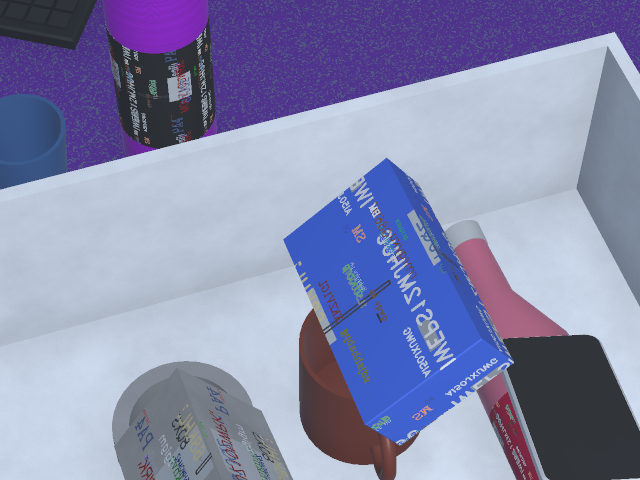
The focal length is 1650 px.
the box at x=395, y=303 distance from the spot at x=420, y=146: 18 cm
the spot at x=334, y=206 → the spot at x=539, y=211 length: 24 cm
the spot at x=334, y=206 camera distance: 111 cm
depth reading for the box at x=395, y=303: 105 cm
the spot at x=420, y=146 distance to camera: 119 cm
